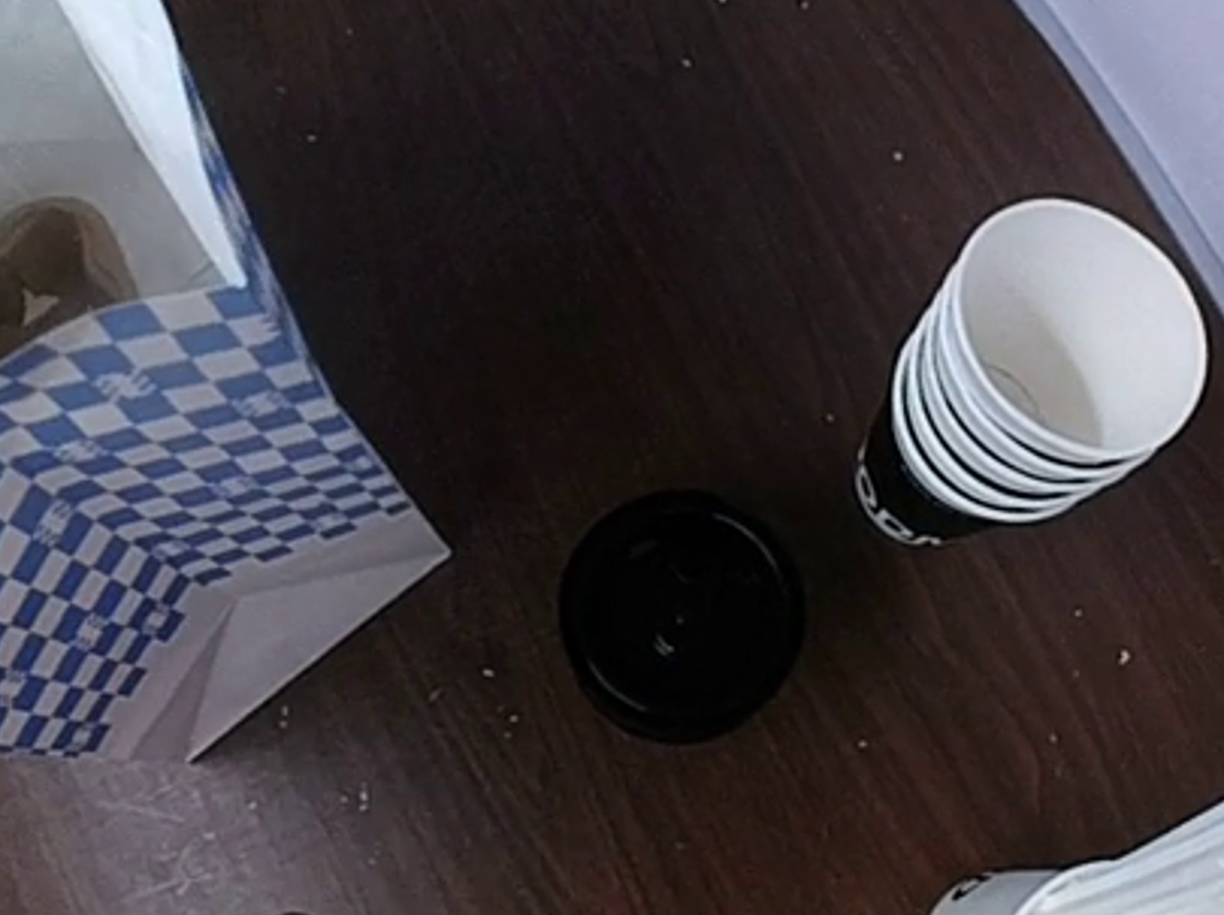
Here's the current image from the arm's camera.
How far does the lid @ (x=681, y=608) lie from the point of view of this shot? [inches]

15.0

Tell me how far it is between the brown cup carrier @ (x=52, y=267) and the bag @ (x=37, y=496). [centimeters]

24.9

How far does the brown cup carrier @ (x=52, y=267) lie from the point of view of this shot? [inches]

15.6

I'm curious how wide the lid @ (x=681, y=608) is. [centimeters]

8.7

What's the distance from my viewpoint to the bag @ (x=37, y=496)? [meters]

0.219

